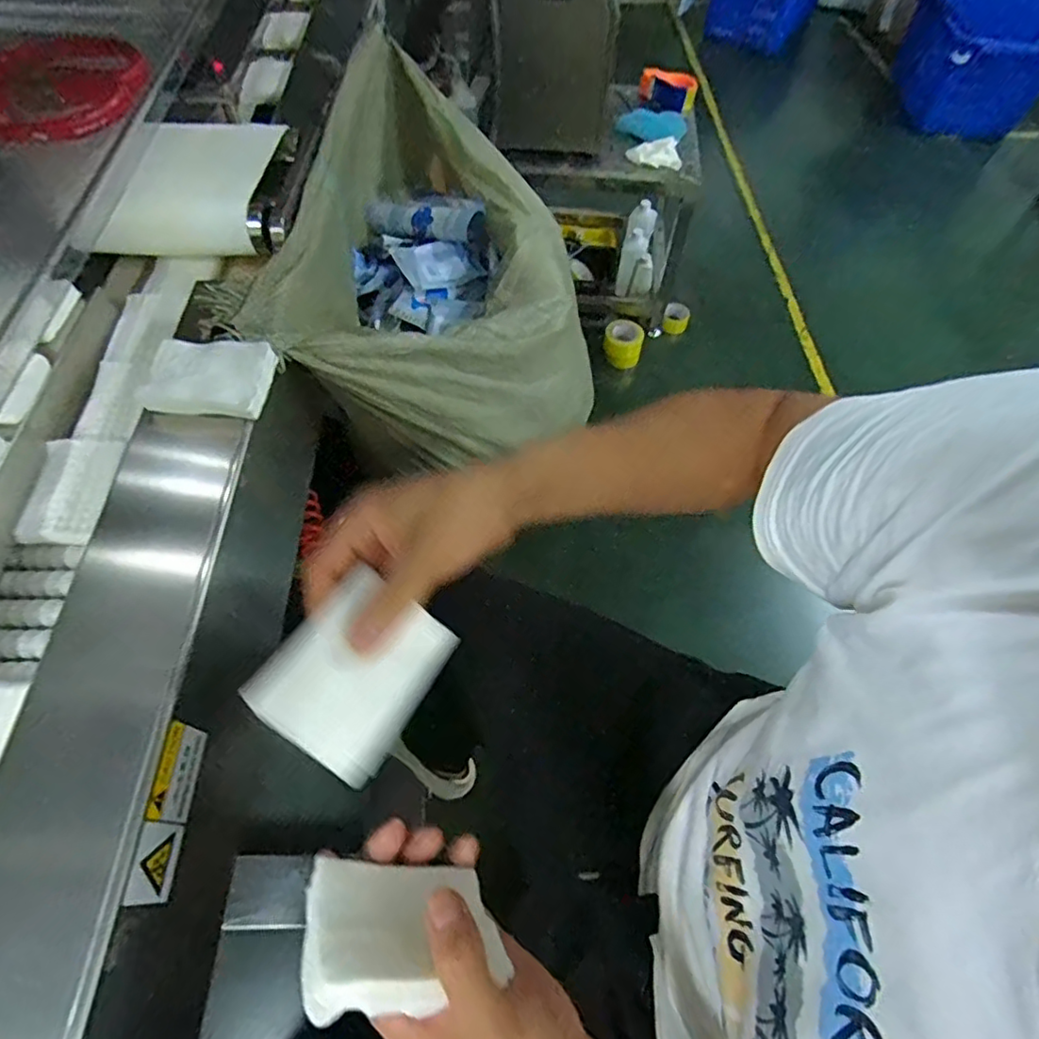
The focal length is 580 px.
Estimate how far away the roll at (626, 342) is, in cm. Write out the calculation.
Opposite edges: (623, 318), (623, 371)
True span ≈ 16.0 cm
Apparent span = 371 − 318 = 53 px
Depth = focal length × true span / apparent span = 580 × 16.0 / 53 = 175.1 cm
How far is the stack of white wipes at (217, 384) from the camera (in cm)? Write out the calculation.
Opposite edges: (149, 373), (273, 382)
True span ≈ 10.9 cm
Apparent span = √((273 − 149)² + (382 − 373)²) = 124 px
Depth = focal length × true span / apparent span = 580 × 10.9 / 124 = 51.0 cm
